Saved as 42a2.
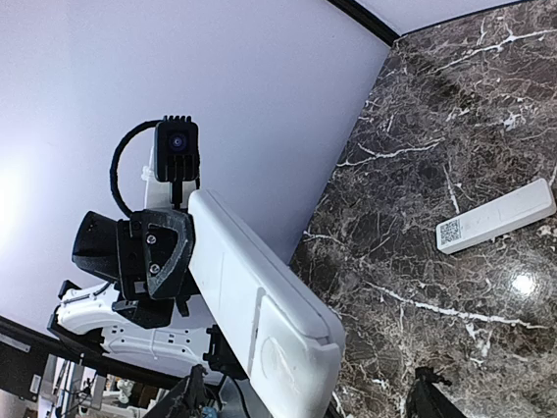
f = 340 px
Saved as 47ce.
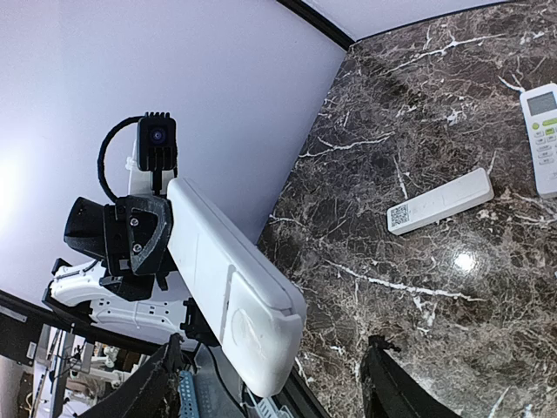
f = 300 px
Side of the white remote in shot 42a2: right.
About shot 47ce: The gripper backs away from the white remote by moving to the left.
